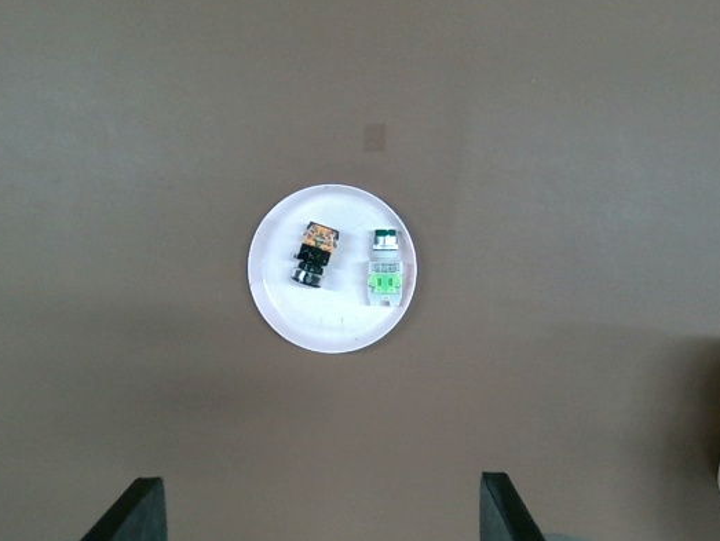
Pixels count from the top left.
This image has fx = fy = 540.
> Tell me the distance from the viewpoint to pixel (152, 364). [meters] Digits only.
0.611
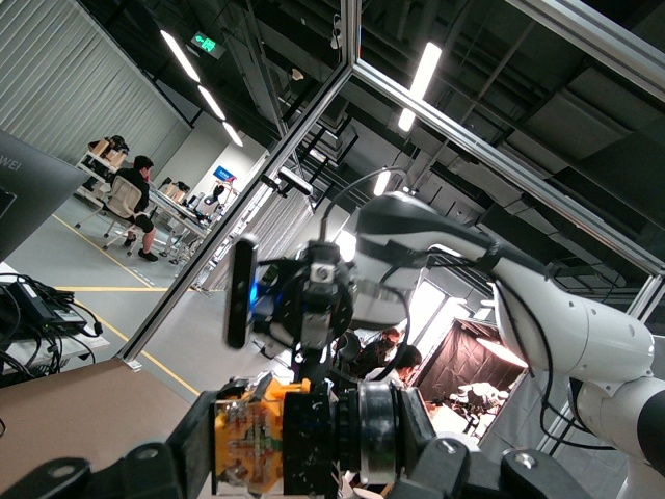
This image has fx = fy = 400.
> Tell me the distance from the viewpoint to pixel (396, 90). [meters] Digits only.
1.183
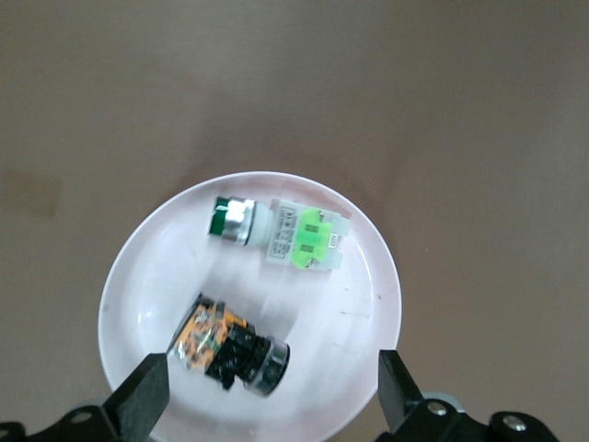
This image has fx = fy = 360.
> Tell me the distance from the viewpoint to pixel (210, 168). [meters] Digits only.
0.219
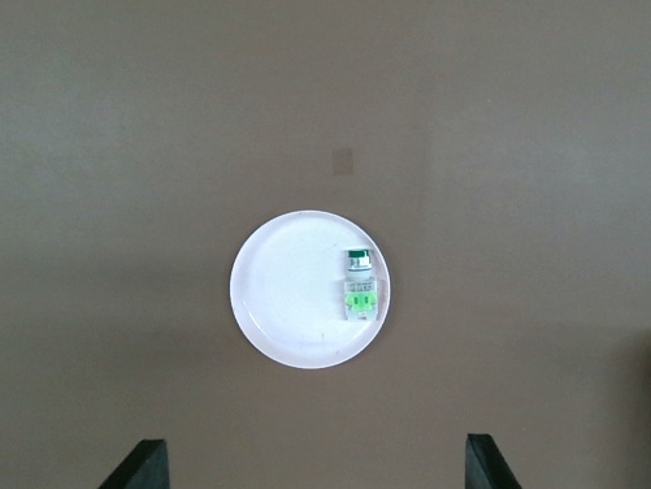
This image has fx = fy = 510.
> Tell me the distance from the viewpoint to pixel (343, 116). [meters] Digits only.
0.579
